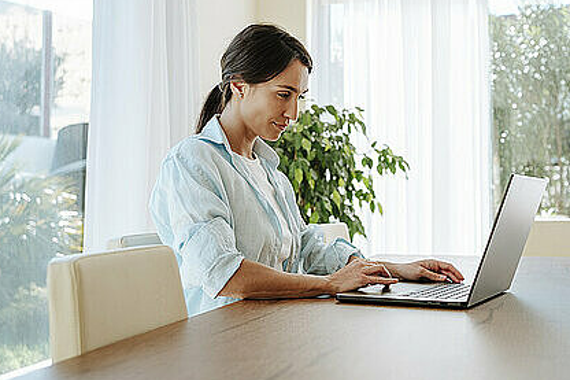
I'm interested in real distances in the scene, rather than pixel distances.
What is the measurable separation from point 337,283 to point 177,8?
228 cm

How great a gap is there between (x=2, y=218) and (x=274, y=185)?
1.14m

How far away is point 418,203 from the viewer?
4.32 meters

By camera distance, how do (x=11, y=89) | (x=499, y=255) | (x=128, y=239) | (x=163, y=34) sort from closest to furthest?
(x=499, y=255)
(x=128, y=239)
(x=11, y=89)
(x=163, y=34)

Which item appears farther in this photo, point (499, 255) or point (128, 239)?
point (128, 239)

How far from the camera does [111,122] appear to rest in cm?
318

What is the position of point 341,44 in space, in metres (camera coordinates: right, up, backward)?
(0.31, 0.78, -4.50)

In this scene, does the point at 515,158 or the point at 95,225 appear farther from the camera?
the point at 515,158

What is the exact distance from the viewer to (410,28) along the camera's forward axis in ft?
14.2

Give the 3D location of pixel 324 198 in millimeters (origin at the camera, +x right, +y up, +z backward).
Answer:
(178, -37, -3840)

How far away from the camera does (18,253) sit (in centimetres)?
285

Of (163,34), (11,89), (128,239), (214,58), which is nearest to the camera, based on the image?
(128,239)

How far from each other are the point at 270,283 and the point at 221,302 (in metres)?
0.24

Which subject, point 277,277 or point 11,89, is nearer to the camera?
point 277,277

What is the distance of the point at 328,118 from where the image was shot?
14.6ft

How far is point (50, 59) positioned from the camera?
300cm

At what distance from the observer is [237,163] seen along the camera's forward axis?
1906 mm

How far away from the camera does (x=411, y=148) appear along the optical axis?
170 inches

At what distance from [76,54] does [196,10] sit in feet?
2.73

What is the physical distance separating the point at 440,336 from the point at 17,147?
6.72ft

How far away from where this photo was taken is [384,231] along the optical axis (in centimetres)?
438

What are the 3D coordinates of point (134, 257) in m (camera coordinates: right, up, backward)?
(-0.24, -0.11, -1.34)

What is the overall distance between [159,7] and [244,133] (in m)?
1.58
